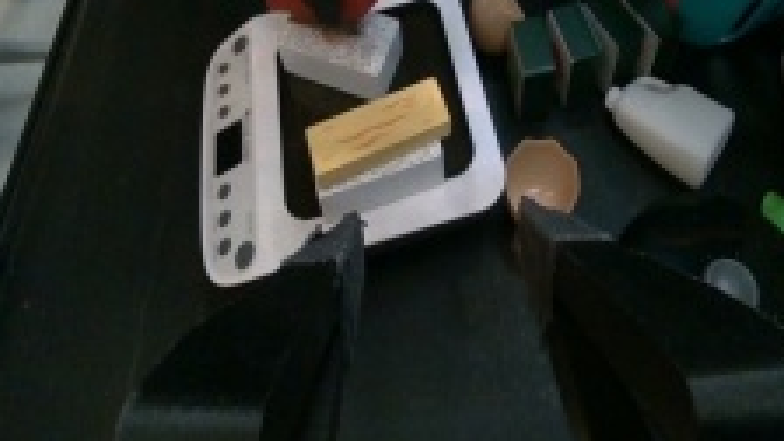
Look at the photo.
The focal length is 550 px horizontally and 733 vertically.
camera-to-yellow block near 376,131 distance - 296 mm
the yellow block near 376,131 major axis length - 75 mm
